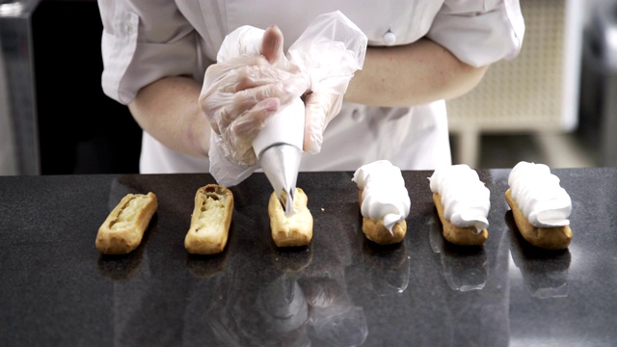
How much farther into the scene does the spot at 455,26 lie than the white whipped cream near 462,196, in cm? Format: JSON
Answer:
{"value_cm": 40}
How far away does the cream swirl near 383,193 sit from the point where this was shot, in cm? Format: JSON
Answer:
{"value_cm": 148}
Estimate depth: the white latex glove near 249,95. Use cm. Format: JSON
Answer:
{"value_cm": 145}
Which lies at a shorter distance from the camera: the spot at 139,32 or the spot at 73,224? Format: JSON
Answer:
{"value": "spot at 73,224"}
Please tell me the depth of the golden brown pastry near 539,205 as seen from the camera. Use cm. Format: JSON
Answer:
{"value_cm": 146}
